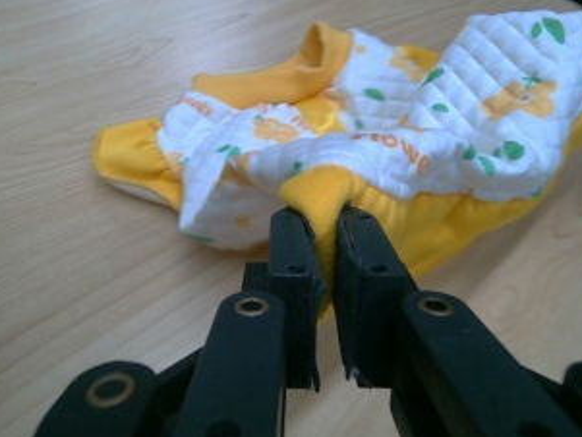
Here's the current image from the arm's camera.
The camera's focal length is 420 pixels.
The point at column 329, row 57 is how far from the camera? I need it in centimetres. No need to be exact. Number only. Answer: 26
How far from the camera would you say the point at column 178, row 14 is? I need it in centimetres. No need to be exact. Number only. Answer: 32
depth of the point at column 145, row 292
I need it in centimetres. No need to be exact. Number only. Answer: 19
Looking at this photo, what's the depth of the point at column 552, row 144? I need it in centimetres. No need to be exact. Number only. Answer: 17
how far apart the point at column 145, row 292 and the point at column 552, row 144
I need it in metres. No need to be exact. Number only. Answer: 0.18
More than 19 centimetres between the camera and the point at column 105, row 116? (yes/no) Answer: Yes.
